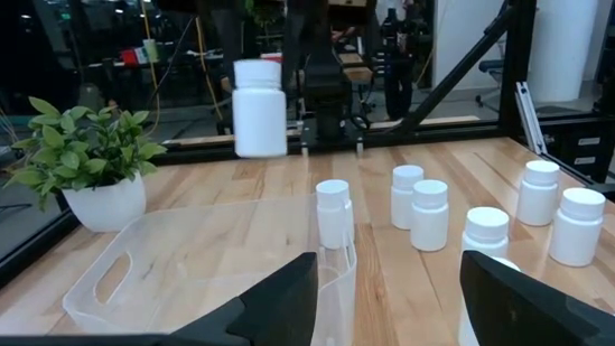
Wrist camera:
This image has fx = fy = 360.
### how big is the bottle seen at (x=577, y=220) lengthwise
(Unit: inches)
3.0

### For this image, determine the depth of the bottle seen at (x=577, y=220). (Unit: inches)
13.3

